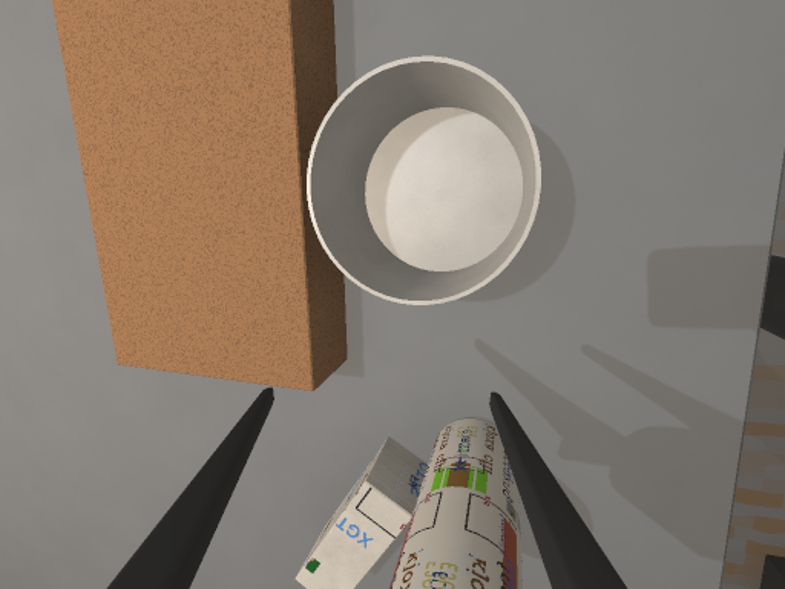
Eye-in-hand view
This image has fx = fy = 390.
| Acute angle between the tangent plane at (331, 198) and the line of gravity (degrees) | 3° |
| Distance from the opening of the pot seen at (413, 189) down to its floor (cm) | 6.4 centimeters |
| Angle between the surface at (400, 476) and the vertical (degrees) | 0° |
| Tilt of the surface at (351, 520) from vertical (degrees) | 89° |
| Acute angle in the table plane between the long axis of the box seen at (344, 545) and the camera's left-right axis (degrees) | 59° |
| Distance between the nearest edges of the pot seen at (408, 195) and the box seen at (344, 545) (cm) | 11.7 centimeters |
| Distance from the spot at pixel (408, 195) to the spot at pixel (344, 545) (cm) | 21.8 centimeters |
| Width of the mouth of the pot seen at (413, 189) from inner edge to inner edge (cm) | 9.7 centimeters |
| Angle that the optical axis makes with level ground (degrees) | 69° |
